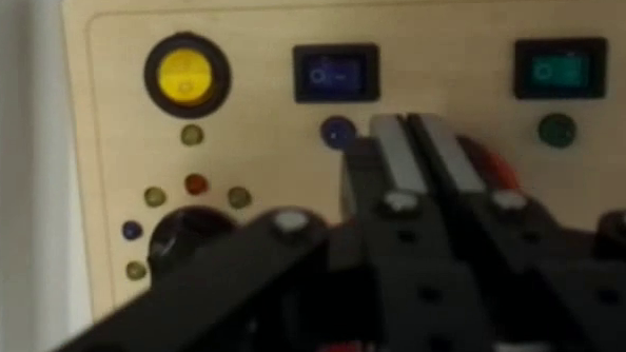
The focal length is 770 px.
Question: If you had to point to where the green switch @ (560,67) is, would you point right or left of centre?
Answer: right

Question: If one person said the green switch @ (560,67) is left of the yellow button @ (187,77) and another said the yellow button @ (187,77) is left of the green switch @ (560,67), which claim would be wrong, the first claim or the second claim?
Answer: the first claim

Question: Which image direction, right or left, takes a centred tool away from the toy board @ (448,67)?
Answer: left

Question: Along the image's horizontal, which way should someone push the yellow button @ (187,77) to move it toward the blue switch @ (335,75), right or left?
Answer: right

